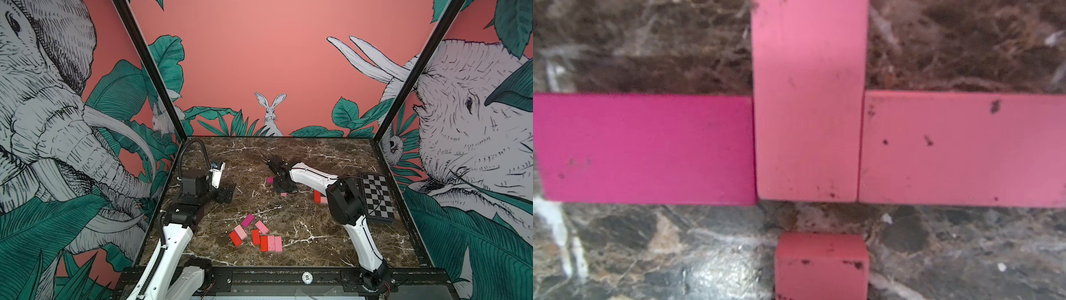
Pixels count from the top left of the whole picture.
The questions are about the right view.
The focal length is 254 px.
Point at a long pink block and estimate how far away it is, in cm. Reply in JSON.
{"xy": [809, 69], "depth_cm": 6.4}
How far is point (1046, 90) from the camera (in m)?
0.079
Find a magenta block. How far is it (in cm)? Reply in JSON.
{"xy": [643, 149], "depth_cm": 6.9}
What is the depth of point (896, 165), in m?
0.070
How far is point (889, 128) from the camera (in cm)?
6.7
